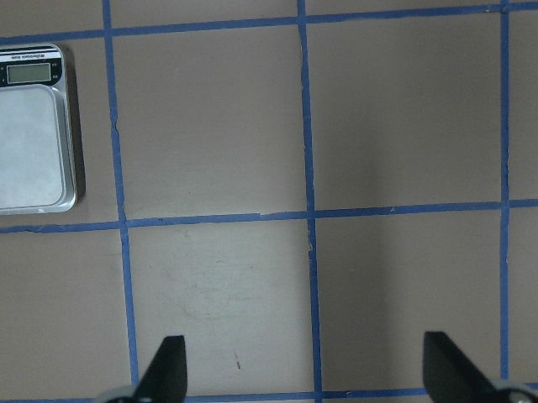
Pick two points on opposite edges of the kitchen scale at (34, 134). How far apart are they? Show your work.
Real span ≈ 20.1 cm
Edges: (42, 45), (42, 212)
Span in pixels = 212 − 45 = 167 px
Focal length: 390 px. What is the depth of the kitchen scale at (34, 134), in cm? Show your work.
Distance from the camera = focal length × real span / span in pixels = 390 × 20.1 / 167 = 46.9 cm
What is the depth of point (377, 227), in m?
0.494
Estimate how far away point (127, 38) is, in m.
0.485
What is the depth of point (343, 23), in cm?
47.6
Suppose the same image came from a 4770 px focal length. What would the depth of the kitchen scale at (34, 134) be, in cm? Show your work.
Distance from the camera = focal length × real span / span in pixels = 4770 × 20.1 / 167 = 574.1 cm
